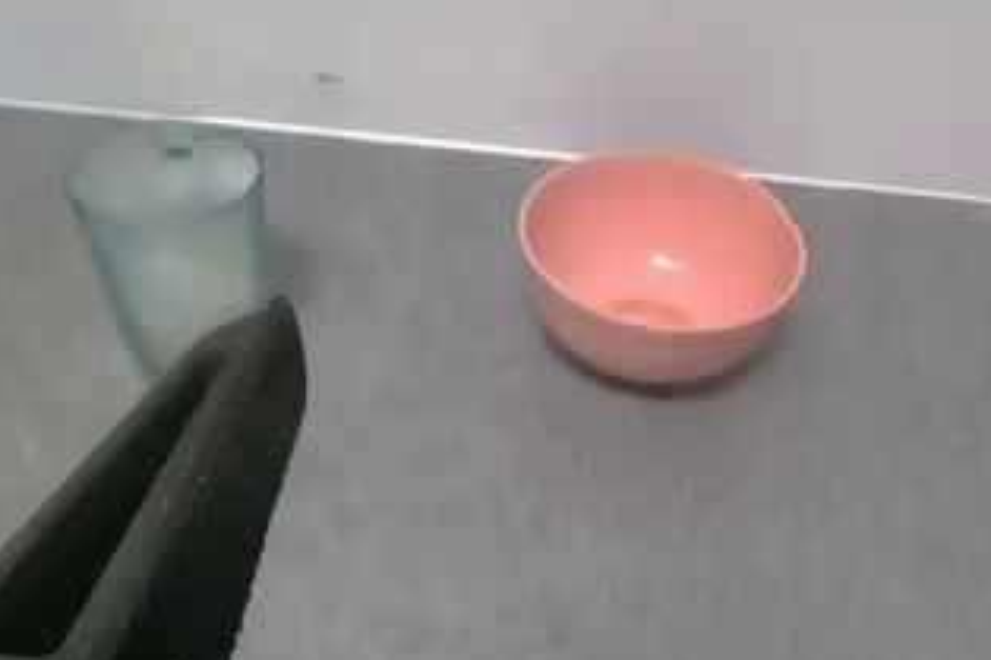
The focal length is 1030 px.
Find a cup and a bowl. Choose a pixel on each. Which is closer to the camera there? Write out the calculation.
Cup: at (168, 247), depth ≈ 44.6 cm
Bowl: at (661, 263), depth ≈ 59.4 cm
Compare the depths: 44.6 < 59.4
Closer: cup
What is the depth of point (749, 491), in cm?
50.5
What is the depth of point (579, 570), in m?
0.462
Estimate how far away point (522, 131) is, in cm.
68.5
